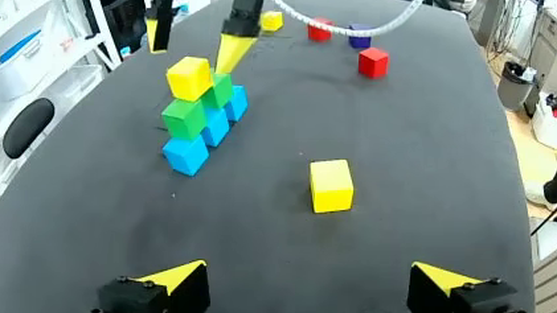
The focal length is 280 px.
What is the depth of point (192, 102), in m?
0.239
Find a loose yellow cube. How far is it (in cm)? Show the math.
Pixel: (331, 185)
Edges: (329, 160), (334, 211)
Size in pixels = √((334 - 329)² + (211 - 160)²) = 51 px
Physical size ≈ 4.2 cm
Depth = focal length · physical size / size in pixels = 280 · 4.2 / 51 = 23.1 cm
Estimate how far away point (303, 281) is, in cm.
19.0
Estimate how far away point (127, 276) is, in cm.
18.6
